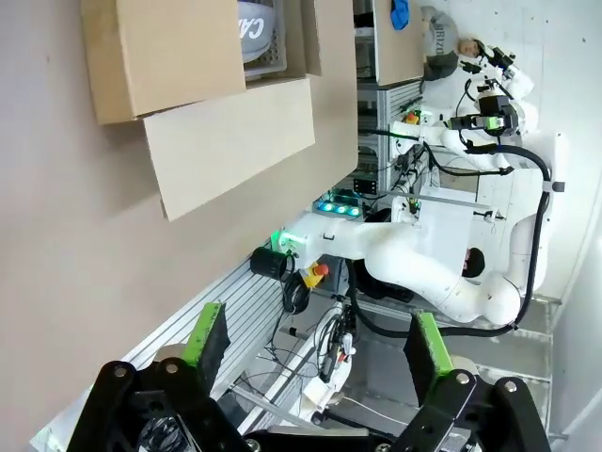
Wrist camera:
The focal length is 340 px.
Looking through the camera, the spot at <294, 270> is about 42 inches away.
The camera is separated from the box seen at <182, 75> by 13 inches.
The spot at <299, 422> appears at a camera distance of 34 inches.
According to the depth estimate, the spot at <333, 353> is 52 inches from the camera.
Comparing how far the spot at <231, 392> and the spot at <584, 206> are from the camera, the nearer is the spot at <231, 392>.
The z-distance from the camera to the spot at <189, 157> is 15 inches.
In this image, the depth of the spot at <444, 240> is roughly 79 inches.
